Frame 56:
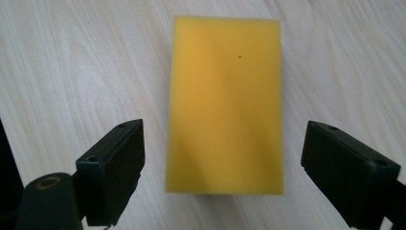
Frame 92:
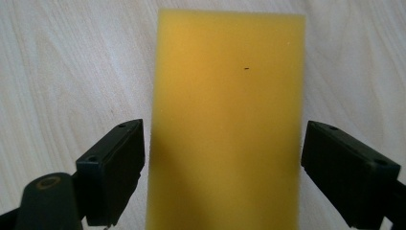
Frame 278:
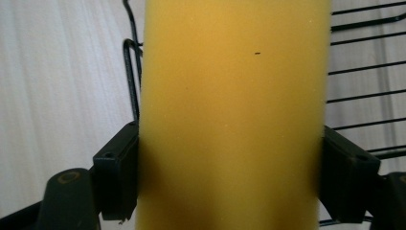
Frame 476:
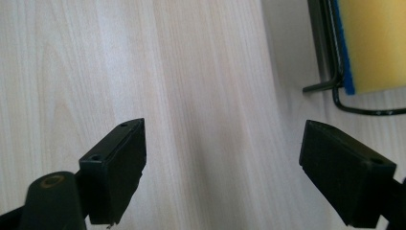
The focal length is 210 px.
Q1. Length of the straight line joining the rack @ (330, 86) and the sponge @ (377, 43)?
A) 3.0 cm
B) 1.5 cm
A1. A

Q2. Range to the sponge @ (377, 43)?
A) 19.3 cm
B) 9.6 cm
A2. B

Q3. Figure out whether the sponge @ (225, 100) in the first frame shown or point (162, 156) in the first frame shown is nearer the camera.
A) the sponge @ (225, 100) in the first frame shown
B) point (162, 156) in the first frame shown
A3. A

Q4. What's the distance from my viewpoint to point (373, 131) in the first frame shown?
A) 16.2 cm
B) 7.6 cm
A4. A

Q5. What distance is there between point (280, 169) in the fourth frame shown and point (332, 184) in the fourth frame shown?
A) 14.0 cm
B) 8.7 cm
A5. B

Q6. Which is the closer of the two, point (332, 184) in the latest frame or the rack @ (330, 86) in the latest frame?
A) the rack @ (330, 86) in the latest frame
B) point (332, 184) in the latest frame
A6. B

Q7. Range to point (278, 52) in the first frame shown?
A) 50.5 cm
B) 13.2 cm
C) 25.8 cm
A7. B

